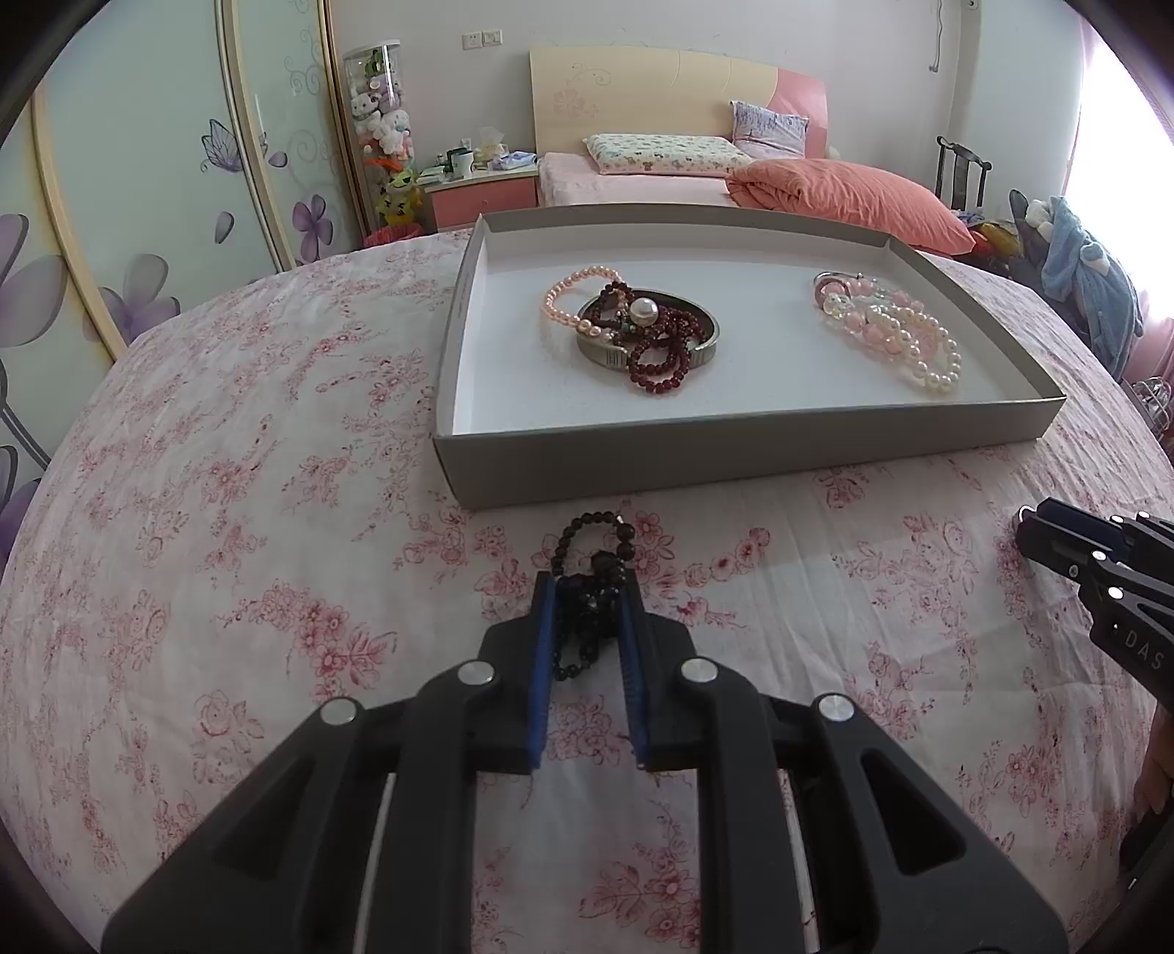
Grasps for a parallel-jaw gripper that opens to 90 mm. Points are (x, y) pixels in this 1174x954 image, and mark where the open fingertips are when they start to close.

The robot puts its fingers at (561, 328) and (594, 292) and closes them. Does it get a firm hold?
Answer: No

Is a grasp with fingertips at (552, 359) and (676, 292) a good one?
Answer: Yes

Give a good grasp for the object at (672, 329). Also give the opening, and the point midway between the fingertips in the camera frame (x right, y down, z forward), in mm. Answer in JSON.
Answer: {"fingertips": [[564, 365], [694, 299]], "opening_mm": 90, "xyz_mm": [24, -72, 204]}

